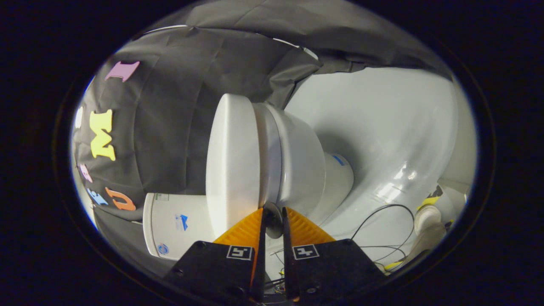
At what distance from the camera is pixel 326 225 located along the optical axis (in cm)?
50.5

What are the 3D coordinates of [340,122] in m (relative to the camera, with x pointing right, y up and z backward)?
(0.304, 0.176, -0.575)

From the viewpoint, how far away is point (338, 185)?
402mm

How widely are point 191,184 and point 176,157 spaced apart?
0.33 meters

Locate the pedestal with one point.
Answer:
[338, 178]

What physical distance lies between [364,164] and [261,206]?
18.49 inches

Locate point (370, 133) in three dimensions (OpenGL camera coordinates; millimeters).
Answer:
(381, 100, -448)

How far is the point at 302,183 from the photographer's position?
182 mm

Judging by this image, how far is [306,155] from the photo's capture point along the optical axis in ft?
0.64

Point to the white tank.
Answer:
[174, 225]

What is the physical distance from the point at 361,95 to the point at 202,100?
895 mm

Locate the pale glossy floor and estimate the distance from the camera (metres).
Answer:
(391, 140), 0.371 metres

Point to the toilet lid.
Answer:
(231, 161)

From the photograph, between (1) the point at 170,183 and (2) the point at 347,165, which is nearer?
(2) the point at 347,165

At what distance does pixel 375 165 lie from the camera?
410mm

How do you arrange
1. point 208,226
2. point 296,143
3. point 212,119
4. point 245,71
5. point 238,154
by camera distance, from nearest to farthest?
1. point 238,154
2. point 296,143
3. point 208,226
4. point 245,71
5. point 212,119

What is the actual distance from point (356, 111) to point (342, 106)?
9.0 cm

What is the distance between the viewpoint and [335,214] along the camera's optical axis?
492 mm

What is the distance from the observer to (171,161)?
779mm

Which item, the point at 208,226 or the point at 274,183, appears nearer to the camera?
the point at 274,183

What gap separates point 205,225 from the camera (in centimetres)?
39.8
